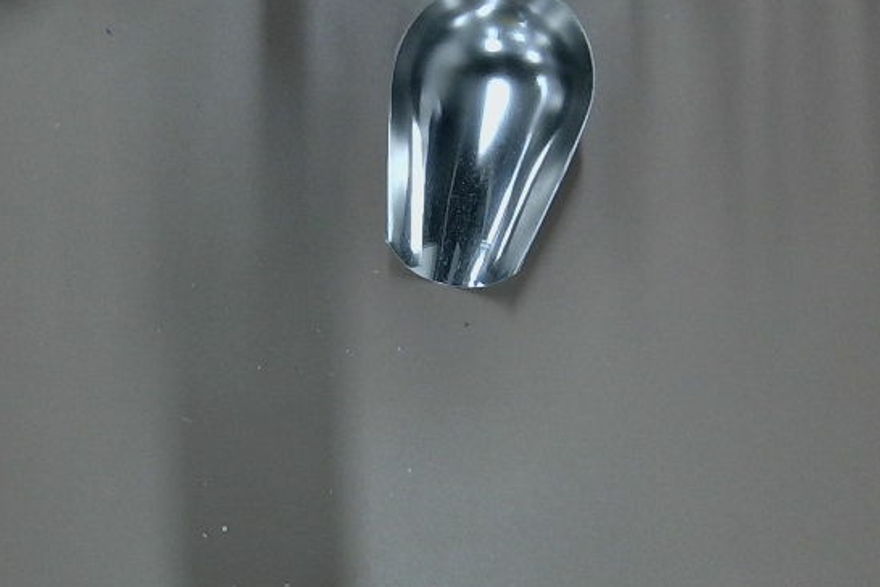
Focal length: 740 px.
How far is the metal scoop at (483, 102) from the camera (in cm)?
35.9
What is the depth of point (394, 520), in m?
0.390
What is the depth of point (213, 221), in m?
0.400
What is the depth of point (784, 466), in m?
0.383
